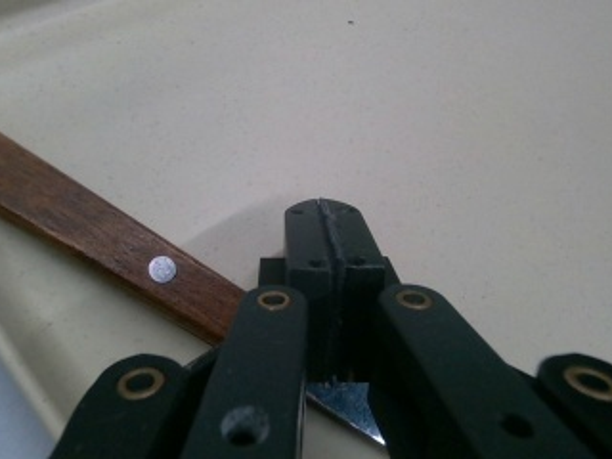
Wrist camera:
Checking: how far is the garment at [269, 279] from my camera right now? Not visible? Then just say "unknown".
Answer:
unknown
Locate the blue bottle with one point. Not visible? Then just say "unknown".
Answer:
unknown
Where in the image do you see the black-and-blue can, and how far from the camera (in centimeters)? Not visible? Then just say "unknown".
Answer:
unknown
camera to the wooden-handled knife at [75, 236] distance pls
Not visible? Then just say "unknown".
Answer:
Roughly 8.9cm.
